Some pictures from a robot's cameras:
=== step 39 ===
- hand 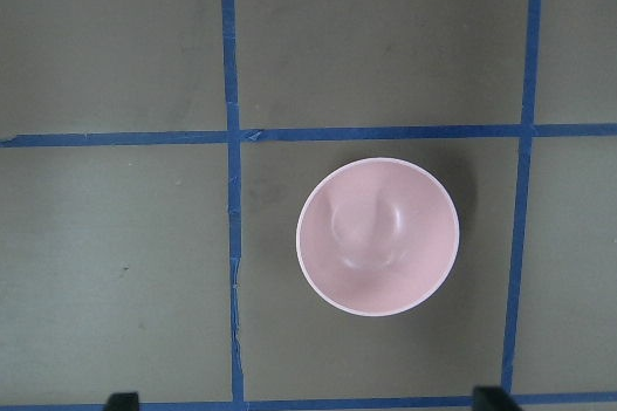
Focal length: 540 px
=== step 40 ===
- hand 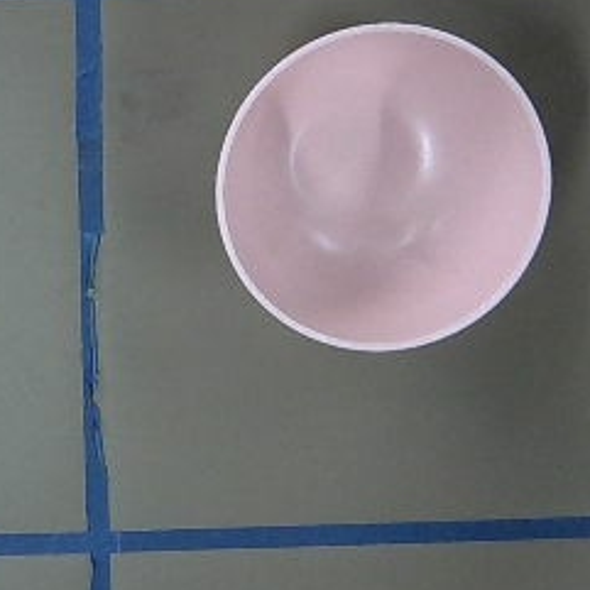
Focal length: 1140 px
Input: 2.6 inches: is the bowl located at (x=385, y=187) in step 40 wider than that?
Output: yes
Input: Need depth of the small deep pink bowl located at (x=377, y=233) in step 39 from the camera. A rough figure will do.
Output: around 18 inches
